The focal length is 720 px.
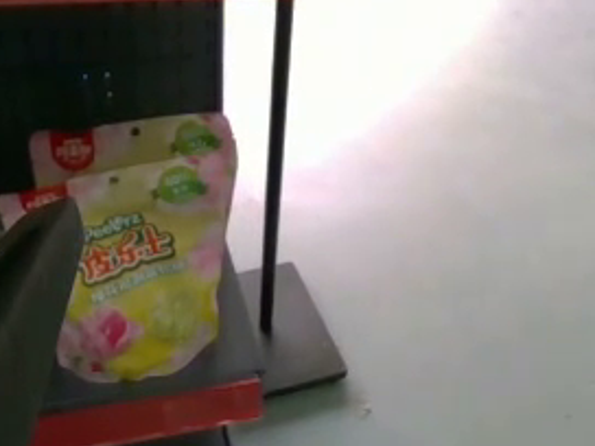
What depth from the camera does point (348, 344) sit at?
1.409m

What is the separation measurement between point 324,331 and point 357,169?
1.913ft

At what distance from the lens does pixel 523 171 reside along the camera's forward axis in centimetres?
188.5

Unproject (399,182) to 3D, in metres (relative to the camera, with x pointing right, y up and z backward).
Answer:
(0.257, 0.097, -1.795)

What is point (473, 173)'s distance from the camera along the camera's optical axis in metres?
1.854

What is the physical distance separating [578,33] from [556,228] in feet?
3.339

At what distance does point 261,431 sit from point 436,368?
0.376m

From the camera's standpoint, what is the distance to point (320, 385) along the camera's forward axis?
4.356 ft

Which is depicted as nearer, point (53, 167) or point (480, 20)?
point (53, 167)

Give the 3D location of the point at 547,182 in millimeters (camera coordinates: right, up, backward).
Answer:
(653, 102, -1868)

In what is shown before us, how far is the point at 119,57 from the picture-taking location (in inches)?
29.92

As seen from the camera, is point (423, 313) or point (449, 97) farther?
point (449, 97)

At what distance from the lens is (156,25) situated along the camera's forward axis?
29.45 inches

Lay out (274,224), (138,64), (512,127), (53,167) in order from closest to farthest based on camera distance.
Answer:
(53,167), (138,64), (274,224), (512,127)

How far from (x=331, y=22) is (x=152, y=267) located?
1.876 m

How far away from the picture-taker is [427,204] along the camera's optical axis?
5.733ft

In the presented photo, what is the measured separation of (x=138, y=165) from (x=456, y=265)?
1116 mm

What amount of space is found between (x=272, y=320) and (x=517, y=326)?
0.528m

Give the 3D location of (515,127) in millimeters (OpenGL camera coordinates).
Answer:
(611, 263, -2017)

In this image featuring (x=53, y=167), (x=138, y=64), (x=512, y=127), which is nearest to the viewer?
(x=53, y=167)

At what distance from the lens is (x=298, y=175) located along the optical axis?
1.763 m

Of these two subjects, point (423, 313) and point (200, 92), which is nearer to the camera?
point (200, 92)

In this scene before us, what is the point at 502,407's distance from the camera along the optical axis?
134.6 centimetres
